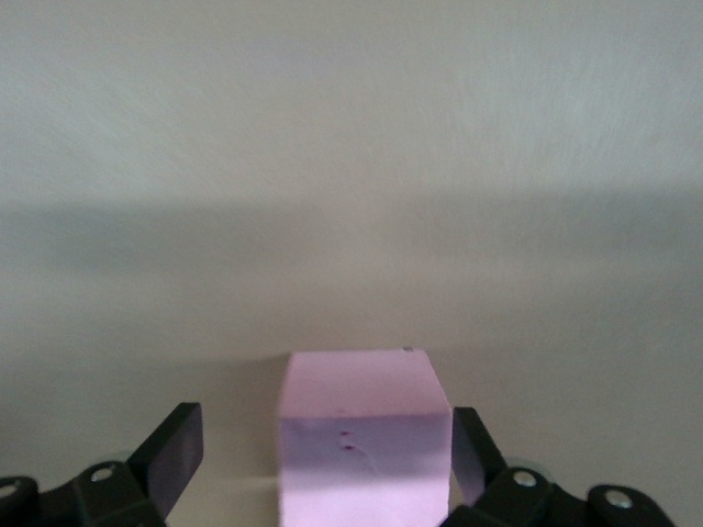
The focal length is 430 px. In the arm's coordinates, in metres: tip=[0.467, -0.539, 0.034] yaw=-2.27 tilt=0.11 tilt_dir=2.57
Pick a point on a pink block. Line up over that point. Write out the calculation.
Pink block: pixel (365, 433)
Spot straight below the gripper: (328, 429)
Offset right in the picture ≈ 0.015 m
Offset up in the picture ≈ 0.006 m
Picture right, in the arm's axes = (cos(yaw), sin(yaw)) = (cos(-2.27), sin(-2.27)) = (-0.644, -0.765)
Picture up, in the arm's axes = (-sin(yaw), cos(yaw)) = (0.765, -0.644)
Move = offset right × picture right + offset up × picture up = 0.015 × (-0.644, -0.765) + 0.006 × (0.765, -0.644) = (-0.005, -0.015) m
Goal = tip + move = (0.467, -0.539) + (-0.005, -0.015) = (0.462, -0.554) m
Length of the move = √((-0.005)² + (-0.015)²) = 0.016 m
Already lined up (within 0.02 m)? 0.016 < 0.02, so yes
